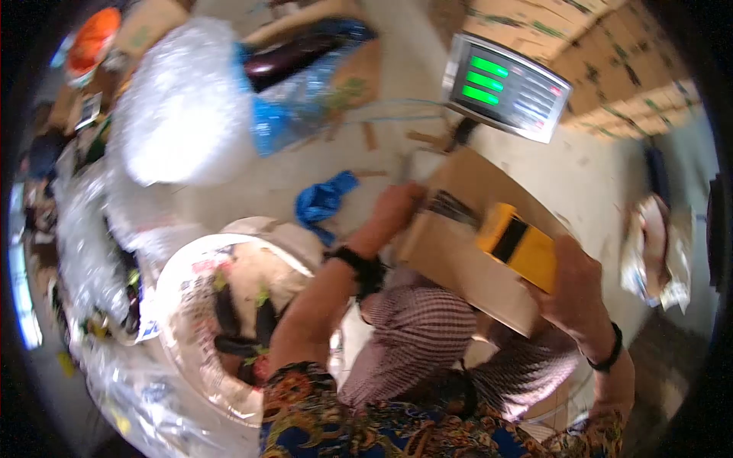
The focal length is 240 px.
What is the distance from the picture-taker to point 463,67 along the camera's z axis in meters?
0.29

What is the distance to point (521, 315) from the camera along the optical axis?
28.9 centimetres

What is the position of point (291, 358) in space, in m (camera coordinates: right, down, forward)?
(-0.097, 0.162, 0.257)

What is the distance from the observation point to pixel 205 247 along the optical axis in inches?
21.90

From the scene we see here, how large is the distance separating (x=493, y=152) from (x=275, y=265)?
2.589ft

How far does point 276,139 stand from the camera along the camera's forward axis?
49.3 cm

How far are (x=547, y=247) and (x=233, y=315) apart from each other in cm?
88.1

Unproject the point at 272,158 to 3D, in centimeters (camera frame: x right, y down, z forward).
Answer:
(-28.6, -22.5, 64.0)

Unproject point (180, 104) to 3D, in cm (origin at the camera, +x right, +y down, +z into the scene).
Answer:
(-42.8, -29.5, 34.5)

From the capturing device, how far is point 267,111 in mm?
411

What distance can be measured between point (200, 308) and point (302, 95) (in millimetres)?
762

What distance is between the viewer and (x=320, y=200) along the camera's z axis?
2.137 ft

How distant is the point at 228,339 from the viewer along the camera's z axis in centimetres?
68.2

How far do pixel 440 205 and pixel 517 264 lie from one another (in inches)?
4.80

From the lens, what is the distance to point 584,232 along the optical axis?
2.189 feet

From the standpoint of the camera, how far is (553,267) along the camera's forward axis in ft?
0.66

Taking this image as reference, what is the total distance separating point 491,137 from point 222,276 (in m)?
1.02
